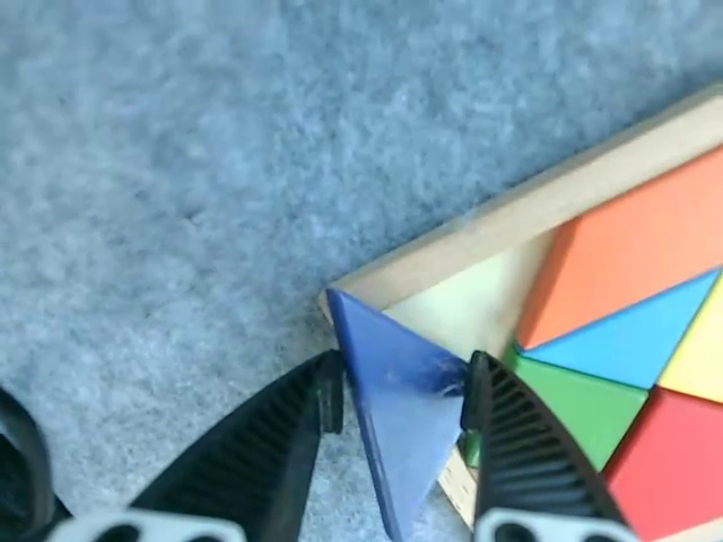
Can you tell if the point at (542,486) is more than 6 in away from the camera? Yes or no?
No
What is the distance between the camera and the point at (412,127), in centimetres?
11.5 cm
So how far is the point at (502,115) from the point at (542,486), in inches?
3.0 in
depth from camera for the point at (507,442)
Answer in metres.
0.093 m
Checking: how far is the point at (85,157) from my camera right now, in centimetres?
11.7 cm
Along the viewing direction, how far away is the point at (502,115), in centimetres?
11.5 cm
